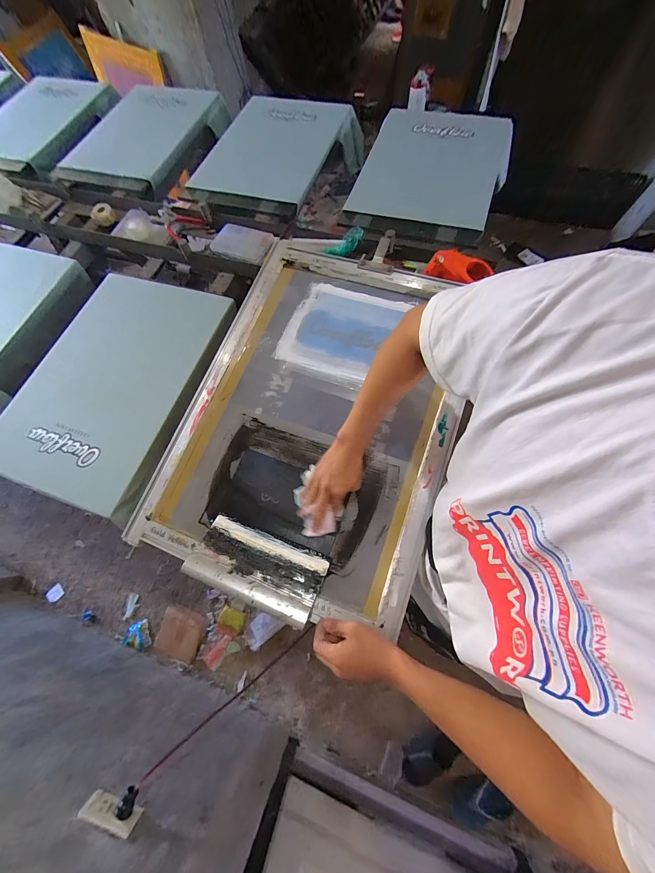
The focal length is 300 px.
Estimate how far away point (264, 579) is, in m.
0.51
